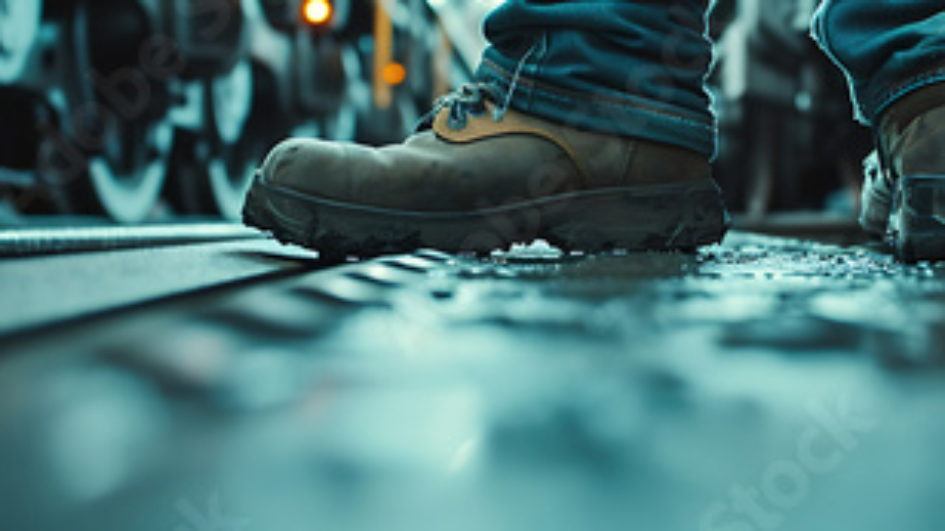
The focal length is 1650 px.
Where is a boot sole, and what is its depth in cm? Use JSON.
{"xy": [495, 225], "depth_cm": 104.2}
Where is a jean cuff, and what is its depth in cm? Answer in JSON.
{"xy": [596, 108], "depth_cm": 104.8}
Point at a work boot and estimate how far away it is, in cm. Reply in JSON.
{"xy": [486, 188], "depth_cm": 103.1}
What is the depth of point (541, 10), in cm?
105.1
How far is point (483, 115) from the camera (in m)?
1.065
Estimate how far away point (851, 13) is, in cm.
106.2
